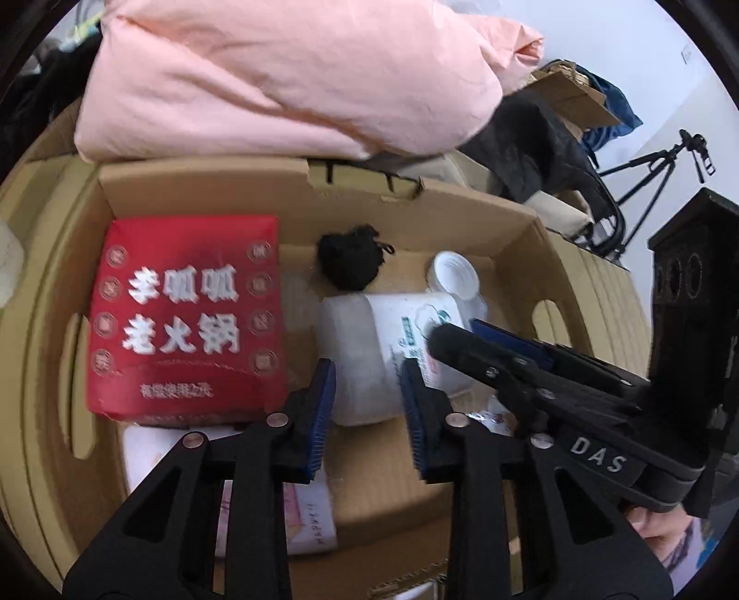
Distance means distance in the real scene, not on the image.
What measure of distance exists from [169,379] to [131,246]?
7.4 cm

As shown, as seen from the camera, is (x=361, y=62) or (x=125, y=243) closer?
(x=125, y=243)

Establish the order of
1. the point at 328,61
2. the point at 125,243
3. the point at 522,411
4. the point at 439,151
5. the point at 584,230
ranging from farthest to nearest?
the point at 584,230
the point at 439,151
the point at 328,61
the point at 125,243
the point at 522,411

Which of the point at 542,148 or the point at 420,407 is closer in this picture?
the point at 420,407

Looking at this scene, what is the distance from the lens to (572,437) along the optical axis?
0.06m

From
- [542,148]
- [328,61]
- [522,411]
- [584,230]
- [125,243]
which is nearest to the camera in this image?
[522,411]

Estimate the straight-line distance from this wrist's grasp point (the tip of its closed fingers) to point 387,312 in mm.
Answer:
28

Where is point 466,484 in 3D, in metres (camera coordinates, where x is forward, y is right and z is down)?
(0.050, 0.022, 0.043)

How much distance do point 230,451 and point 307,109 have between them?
0.20m

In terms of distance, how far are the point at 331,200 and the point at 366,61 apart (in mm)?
98

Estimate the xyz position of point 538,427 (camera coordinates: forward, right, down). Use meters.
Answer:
(0.071, 0.055, 0.043)

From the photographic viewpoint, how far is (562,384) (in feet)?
0.27

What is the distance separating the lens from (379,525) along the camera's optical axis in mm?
124

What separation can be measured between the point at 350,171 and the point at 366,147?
33 millimetres

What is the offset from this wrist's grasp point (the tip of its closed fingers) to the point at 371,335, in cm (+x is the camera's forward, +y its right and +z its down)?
(-0.3, 0.2, -1.6)

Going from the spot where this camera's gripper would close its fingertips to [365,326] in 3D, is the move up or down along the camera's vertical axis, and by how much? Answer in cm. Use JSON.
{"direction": "up", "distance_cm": 2.0}

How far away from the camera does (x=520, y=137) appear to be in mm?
279

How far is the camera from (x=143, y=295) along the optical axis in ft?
0.35

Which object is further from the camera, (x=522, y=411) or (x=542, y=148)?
(x=542, y=148)

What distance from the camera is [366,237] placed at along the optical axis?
16.8cm

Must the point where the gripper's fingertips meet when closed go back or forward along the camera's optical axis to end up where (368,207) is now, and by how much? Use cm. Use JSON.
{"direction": "forward", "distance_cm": 3.3}

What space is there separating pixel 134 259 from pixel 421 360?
0.15 metres

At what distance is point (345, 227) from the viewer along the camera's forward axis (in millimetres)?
173

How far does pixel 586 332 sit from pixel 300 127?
25.5cm

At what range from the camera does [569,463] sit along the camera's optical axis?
51 millimetres

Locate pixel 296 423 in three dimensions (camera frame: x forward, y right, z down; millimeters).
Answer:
(77, -21, 39)

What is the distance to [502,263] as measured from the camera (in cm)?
23.8
